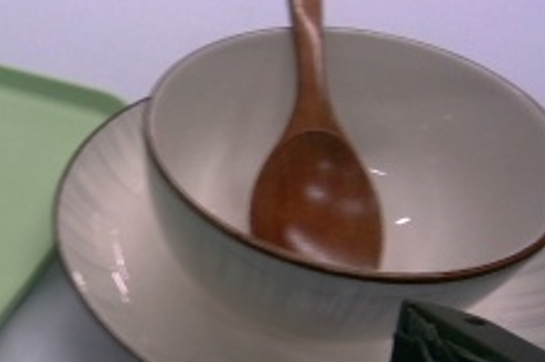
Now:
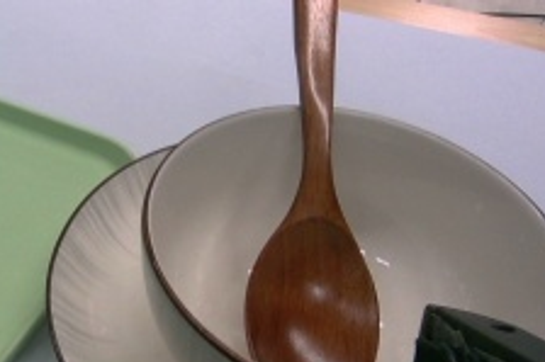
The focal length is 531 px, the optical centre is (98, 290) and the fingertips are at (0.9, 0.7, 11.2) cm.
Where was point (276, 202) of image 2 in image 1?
[273, 123]
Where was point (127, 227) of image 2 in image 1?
[125, 165]
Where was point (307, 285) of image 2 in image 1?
[309, 197]
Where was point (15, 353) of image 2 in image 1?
[25, 288]
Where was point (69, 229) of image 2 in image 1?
[72, 168]
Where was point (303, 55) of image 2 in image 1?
out of view
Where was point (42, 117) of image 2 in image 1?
[35, 76]
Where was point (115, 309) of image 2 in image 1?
[120, 242]
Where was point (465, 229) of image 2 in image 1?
[461, 132]
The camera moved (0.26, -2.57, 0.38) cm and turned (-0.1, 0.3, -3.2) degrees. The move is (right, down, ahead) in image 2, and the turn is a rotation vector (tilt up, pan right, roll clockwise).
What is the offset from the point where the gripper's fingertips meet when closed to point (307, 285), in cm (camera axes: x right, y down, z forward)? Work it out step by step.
Match in image 1: (309, 197)
Lens distortion: small
With the camera's turn undone = (309, 197) rotated by (0.1, -0.3, 3.2) degrees = (311, 208)
Disparity in y = 208 - 285 = -77 px
Pixels from centre = 208 - 290 = -82 px
Depth = (focal length * move down - pixels from centre * move ahead) / disparity = (531 * (-2.57) - (-82) * 0.38) / (-77) = (-1364.67 - (-31.16)) / (-77) = -1333.51 / (-77) = 17.3 cm
Right of the camera = (x - centre x) * depth / focal length = (307 - 98) * 17.3 / 531 = 6.8 cm
Down from the camera = (y - centre y) * depth / focal length = (285 - 290) * 17.3 / 531 = -0.2 cm
From the fingertips = (right, down, depth) - fingertips = (6.8, -0.2, 17.3) - (0.9, 0.7, 11.2) = (5.9, -0.9, 6.1) cm
Would closing now pinch that exact spot? no
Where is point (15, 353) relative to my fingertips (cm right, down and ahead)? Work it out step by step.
Match in image 1: (25, 288)
Lens distortion: small
With the camera's turn undone = (25, 288) rotated by (0.1, -0.3, 3.2) degrees = (22, 283)
Disparity in y = 283 - 353 = -70 px
Pixels from centre = 283 - 290 = -7 px
Depth = (focal length * move down - pixels from centre * move ahead) / disparity = (531 * (-2.57) - (-7) * 0.38) / (-70) = (-1364.67 - (-2.66)) / (-70) = -1362.01 / (-70) = 19.5 cm
Right of the camera = (x - centre x) * depth / focal length = (15 - 98) * 19.5 / 531 = -3.0 cm
Down from the camera = (y - centre y) * depth / focal length = (353 - 290) * 19.5 / 531 = 2.3 cm
From the fingertips = (right, down, depth) - fingertips = (-3.0, 2.3, 19.5) - (0.9, 0.7, 11.2) = (-3.9, 1.6, 8.3) cm
Would closing now pinch that exact spot? no
